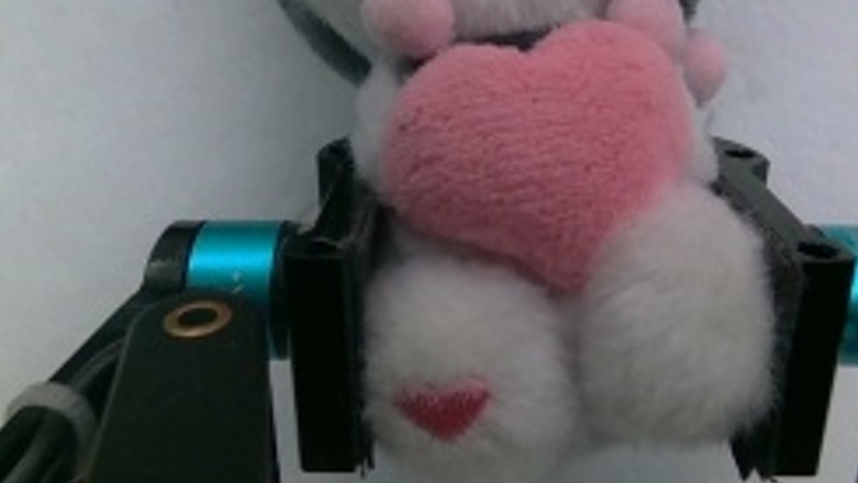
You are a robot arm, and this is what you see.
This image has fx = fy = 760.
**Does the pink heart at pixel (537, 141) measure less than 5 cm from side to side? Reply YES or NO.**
YES

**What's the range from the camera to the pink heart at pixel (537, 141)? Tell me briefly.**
Measured from the camera, the pink heart at pixel (537, 141) is 7.1 cm away.

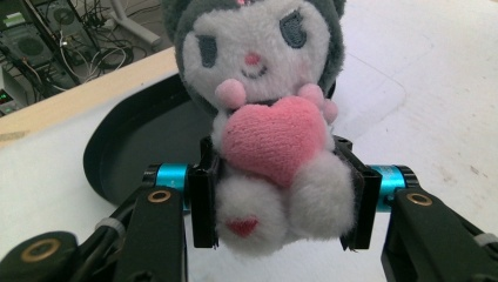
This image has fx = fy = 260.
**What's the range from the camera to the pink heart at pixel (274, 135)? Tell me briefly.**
Measured from the camera, the pink heart at pixel (274, 135) is 7.2 cm away.

